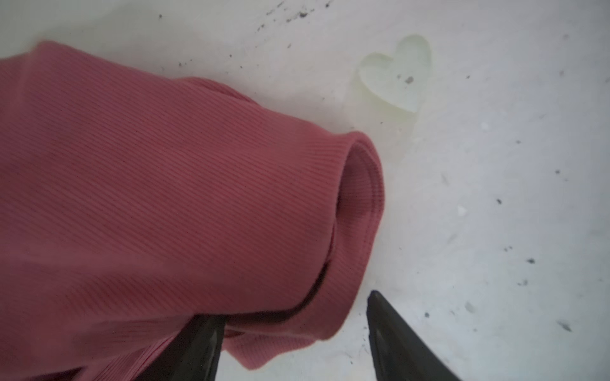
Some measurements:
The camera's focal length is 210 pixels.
the depth at the point at (445,349)? Roughly is fine.
about 0.10 m
In this picture, how far from the camera is the cloth at (165,198)? Roughly is fine.
about 0.07 m
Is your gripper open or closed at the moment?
My gripper is open, with a clear gap between its two dark fingers.
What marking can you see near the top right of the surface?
There is a pale green heart shape on the surface.
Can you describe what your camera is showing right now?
A folded piece of reddish-pink fabric covers much of the left side of the view, lying on a pale surface scattered with small dark specks. Two dark gripper fingers reach in from the bottom edge, close to the folded end of the fabric.
